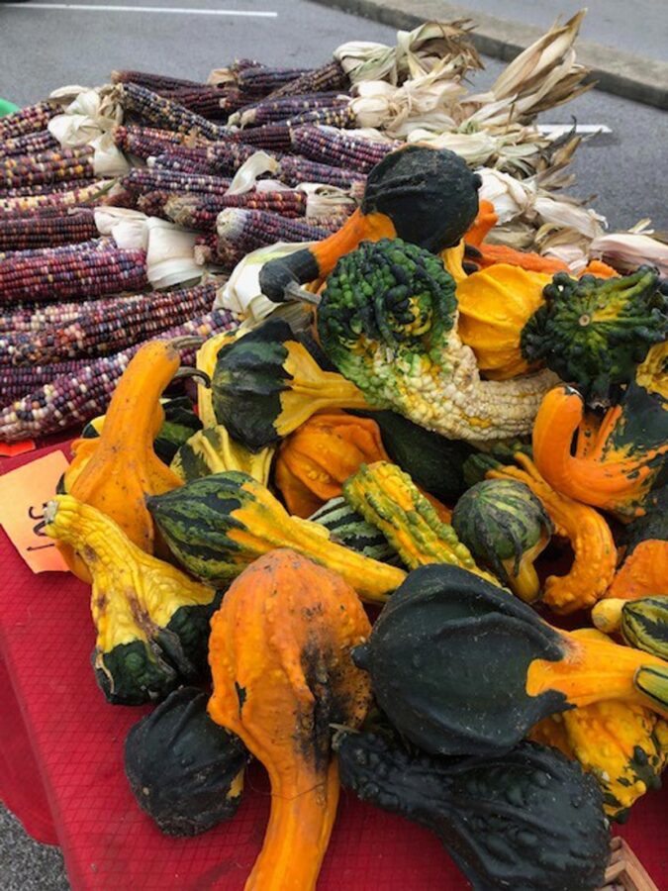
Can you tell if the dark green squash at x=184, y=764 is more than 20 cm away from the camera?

Yes.

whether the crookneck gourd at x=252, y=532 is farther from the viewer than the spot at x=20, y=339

No.

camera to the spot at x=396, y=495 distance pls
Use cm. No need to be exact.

62 cm.

